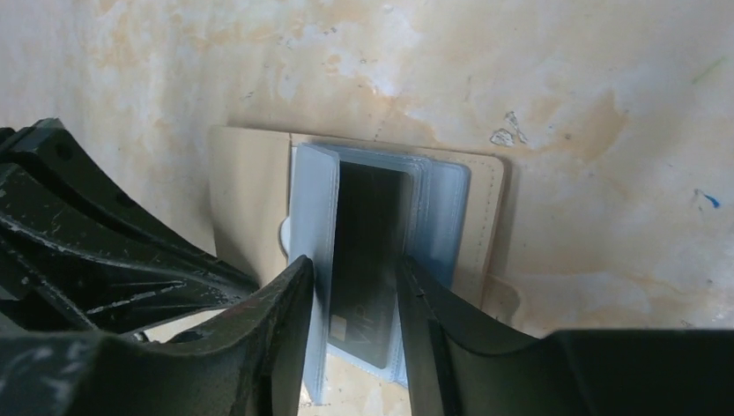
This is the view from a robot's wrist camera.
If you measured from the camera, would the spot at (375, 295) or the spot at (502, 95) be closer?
spot at (502, 95)
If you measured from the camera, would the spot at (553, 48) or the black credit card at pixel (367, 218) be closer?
spot at (553, 48)
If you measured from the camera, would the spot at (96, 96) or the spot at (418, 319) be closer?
spot at (418, 319)
